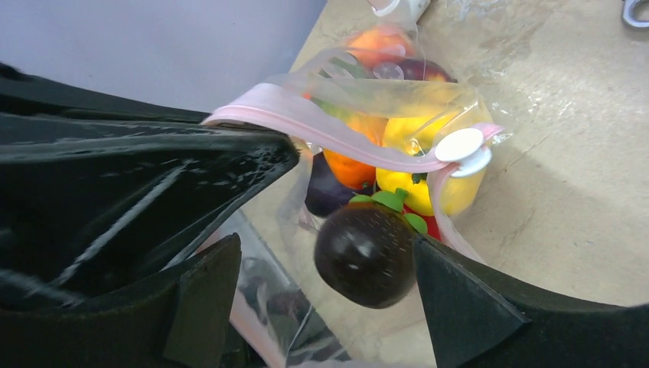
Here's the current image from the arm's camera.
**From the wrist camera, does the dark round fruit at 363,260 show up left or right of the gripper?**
right

